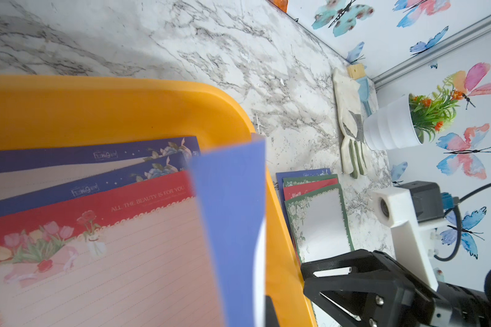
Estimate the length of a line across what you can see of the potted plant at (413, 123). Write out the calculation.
Actual size ≈ 12.2 cm
Edges: (403, 96), (421, 143)
Size in pixels = √((421 − 403)² + (143 − 96)²) = 50 px
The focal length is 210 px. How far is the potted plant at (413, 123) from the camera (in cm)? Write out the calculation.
Distance = focal length × actual size / size in pixels = 210 × 12.2 / 50 = 51.2 cm
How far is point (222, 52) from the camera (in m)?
0.294
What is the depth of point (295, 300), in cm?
20.1
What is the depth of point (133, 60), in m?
0.213
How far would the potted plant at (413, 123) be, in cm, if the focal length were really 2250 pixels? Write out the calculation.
Distance = focal length × actual size / size in pixels = 2250 × 12.2 / 50 = 549.0 cm
